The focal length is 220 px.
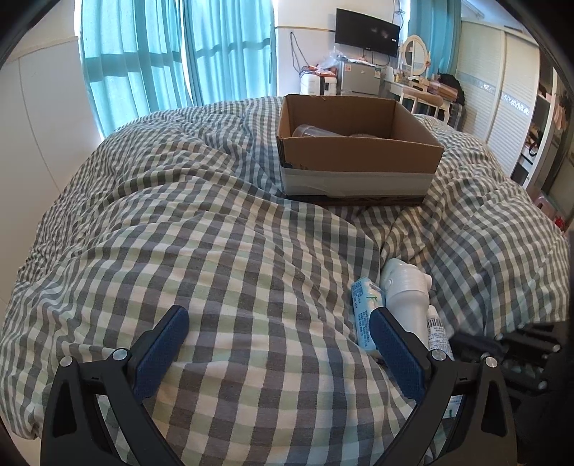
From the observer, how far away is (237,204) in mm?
221

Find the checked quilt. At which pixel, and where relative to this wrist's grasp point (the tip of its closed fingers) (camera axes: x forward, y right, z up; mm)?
(215,233), offset (39, -49, 44)

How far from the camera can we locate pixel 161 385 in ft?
0.259

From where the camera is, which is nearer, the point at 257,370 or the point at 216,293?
the point at 257,370

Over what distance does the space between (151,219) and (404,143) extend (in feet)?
0.918

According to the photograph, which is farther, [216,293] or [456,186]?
[456,186]

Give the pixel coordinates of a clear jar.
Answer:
(310,132)

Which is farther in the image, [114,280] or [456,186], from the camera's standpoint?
[456,186]

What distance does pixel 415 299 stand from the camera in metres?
0.157

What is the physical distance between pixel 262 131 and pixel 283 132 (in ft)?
0.677

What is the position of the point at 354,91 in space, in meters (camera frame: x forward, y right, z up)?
(1.588, 0.706, 1.432)

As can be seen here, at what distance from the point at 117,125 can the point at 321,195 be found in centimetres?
121.3

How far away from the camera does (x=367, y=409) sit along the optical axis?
92 mm

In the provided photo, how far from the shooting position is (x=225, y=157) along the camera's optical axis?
0.352 meters

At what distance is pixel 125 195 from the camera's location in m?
0.213

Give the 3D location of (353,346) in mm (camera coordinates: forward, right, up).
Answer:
(136, 52, -71)

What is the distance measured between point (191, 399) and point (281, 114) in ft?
1.023

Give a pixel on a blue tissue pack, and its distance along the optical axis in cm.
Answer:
[364,308], 17.5 cm

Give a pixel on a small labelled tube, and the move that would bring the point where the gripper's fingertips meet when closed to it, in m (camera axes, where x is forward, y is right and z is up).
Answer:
[438,335], offset (0.004, 0.132, -0.039)

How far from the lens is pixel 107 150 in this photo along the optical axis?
1.161 ft

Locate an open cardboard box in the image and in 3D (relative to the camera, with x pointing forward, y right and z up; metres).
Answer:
(359, 151), at (0.227, 0.093, 0.109)

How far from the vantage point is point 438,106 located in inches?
43.81
